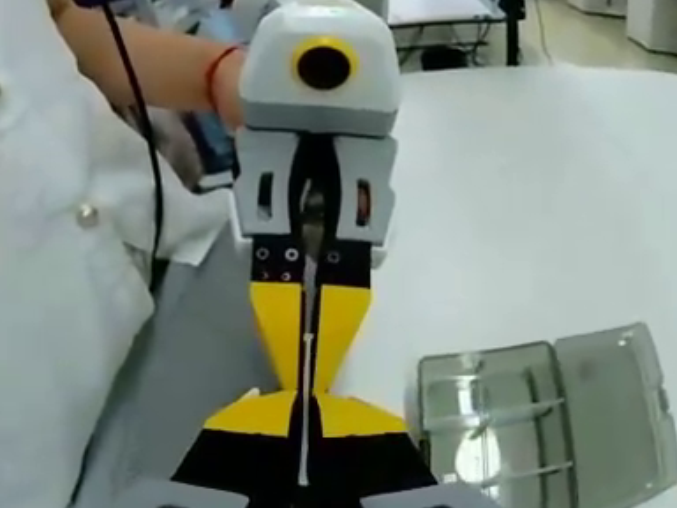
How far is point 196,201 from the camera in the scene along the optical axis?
0.934ft

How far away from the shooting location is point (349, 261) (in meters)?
0.157

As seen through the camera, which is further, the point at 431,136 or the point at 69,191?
the point at 431,136

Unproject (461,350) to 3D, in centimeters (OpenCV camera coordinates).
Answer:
(11.6, 9.1, 33.0)

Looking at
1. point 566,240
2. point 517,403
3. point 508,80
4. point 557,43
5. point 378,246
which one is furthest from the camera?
point 557,43

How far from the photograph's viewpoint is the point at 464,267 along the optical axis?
38.9cm

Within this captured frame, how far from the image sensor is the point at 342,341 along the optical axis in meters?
0.143

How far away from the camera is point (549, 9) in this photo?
3119 millimetres

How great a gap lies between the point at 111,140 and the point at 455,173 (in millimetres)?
423

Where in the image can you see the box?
(621, 413)

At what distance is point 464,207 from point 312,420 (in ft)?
1.303

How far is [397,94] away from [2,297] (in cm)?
21.0

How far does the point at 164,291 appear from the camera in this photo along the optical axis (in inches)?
10.02

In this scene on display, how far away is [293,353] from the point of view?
5.38 inches

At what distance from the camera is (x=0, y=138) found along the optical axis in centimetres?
11.7

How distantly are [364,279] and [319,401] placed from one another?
0.196 feet

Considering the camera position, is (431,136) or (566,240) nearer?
(566,240)

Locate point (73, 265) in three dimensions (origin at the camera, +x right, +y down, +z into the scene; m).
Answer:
(-0.138, 0.009, 0.160)
